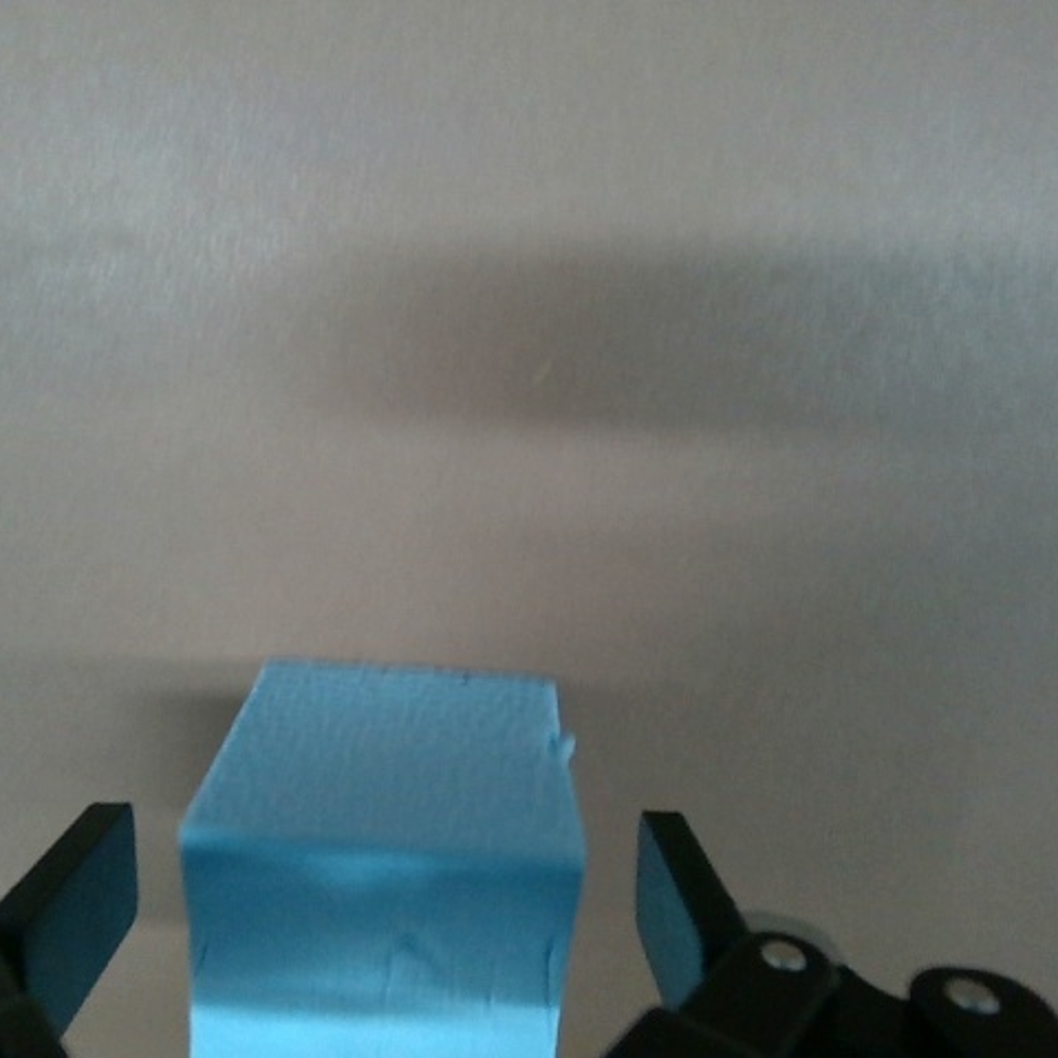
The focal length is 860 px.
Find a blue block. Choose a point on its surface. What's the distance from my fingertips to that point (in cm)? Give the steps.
Where the fingertips would meet: pixel (387, 861), depth ~ 16.4 cm
Blue block: pixel (382, 847), depth ~ 11.7 cm
Ahead = object depth - fingertip depth = 11.7 - 16.4 = -4.7 cm
Right of the fingertips ~ 0.2 cm
Down from the fingertips ~ -2.0 cm
Total distance = sqrt(ahead**2 + right**2 + down**2) = sqrt((-4.7)**2 + 0.2**2 + (-2.0)**2) = 5.1 cm
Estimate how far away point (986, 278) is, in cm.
15.2
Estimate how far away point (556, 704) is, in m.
0.168
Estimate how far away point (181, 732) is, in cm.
18.0
